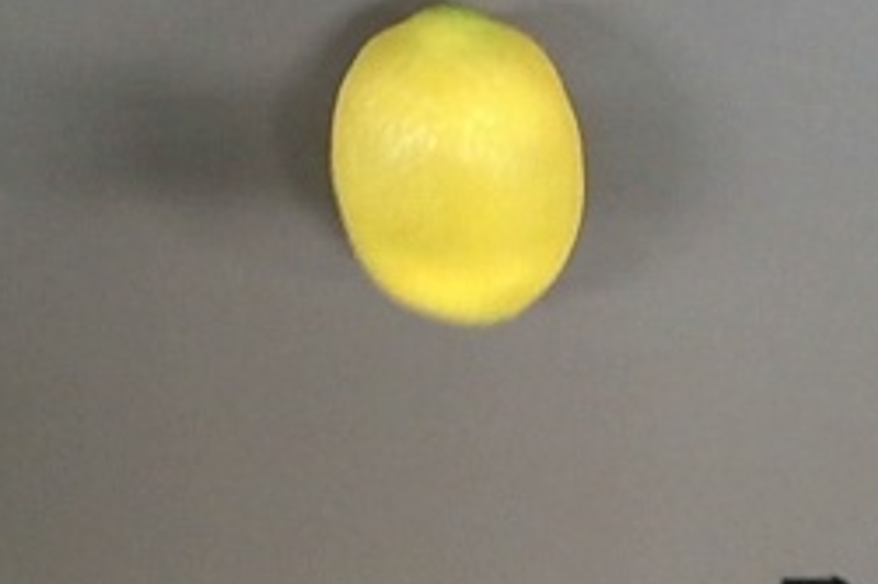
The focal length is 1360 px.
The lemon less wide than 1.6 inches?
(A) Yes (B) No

(B)

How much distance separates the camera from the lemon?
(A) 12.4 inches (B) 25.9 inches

(A)

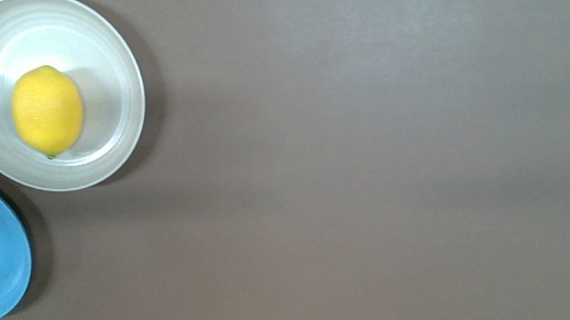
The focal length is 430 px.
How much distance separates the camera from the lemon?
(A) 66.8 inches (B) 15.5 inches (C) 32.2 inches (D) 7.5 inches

(B)

